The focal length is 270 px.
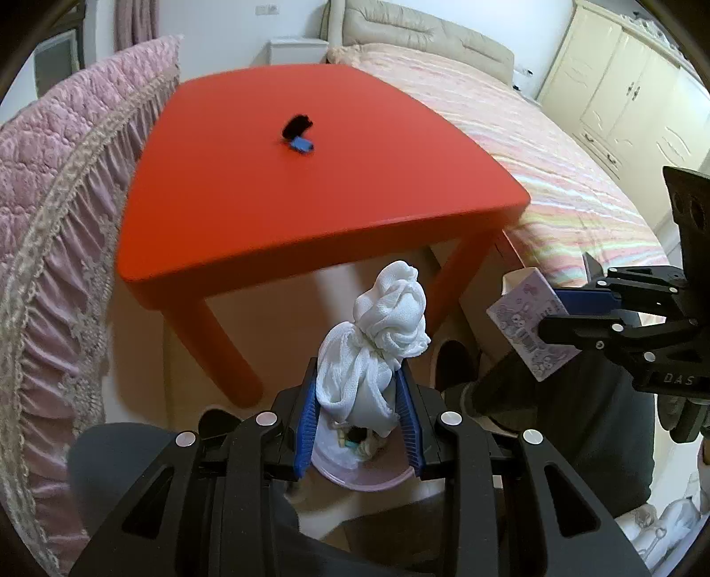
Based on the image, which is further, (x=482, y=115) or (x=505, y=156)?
(x=482, y=115)

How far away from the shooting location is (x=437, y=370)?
0.652m

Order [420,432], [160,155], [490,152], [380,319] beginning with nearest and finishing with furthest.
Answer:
[420,432]
[380,319]
[160,155]
[490,152]

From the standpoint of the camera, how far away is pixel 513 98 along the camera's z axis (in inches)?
51.85

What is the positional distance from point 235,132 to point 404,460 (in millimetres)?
586

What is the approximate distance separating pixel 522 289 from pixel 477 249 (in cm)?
32.6

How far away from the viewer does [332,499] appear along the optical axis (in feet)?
1.582

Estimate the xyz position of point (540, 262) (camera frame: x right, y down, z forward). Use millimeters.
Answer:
(321, -69, 401)

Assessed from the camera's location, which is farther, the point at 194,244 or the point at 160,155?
the point at 160,155

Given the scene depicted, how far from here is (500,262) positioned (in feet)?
1.646

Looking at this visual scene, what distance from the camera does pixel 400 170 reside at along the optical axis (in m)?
0.288

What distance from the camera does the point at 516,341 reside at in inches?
5.51

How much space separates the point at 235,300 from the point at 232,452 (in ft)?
2.242

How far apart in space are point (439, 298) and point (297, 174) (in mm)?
410

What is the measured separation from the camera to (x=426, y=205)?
0.258 m

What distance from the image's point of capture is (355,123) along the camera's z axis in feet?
1.125

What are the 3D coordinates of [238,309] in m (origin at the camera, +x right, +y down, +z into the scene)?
(-0.314, 0.021, 0.669)
